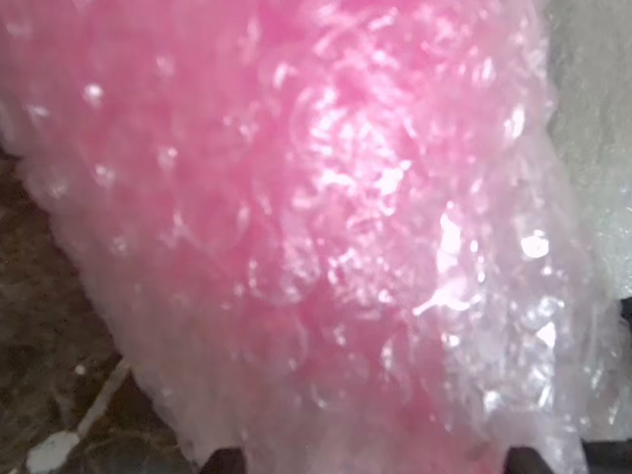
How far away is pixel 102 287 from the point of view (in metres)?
0.121

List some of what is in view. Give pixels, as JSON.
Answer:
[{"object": "bubble wrap", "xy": [440, 345]}, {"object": "pink glass", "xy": [262, 42]}]

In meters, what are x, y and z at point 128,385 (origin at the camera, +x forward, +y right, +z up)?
(0.128, -0.042, -0.031)

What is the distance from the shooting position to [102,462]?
0.410 ft

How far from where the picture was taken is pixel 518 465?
0.089 meters

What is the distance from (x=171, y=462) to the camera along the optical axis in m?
0.133

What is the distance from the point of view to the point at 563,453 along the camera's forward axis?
0.114m

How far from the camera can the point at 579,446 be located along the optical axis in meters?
0.114

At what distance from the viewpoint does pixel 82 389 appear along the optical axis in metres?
0.123

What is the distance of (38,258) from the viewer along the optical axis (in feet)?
0.387
